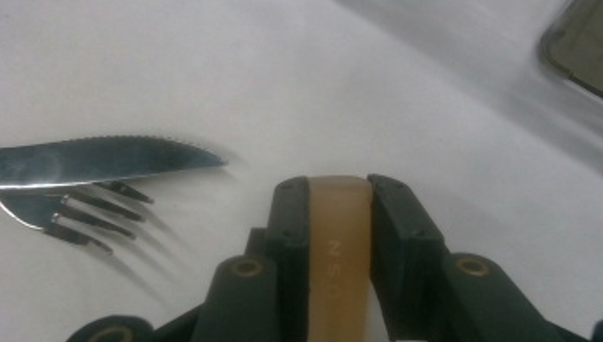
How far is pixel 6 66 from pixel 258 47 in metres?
0.095

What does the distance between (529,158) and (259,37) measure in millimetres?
101

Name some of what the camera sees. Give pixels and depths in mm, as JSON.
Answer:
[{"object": "white tabletop", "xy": [153, 51], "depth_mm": 140}, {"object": "knife", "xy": [75, 162], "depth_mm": 122}, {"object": "fork", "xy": [68, 210], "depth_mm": 123}]

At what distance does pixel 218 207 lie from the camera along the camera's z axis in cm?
12.2

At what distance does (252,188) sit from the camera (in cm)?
12.4

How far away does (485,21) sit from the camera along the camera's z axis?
13.6 cm

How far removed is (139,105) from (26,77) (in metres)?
0.046

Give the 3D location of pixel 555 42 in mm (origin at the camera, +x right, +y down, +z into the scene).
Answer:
(83, -42, 123)

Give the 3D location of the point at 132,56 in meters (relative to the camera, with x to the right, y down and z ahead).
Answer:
(-0.062, -0.042, 0.140)

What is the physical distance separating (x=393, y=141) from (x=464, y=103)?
0.028m

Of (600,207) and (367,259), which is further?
(600,207)

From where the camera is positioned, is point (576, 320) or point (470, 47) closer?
point (576, 320)

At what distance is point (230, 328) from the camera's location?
0.167 feet

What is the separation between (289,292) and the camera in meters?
0.068

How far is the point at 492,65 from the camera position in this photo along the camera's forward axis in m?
0.131

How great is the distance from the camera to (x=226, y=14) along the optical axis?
0.469 feet

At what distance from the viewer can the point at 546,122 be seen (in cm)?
12.4
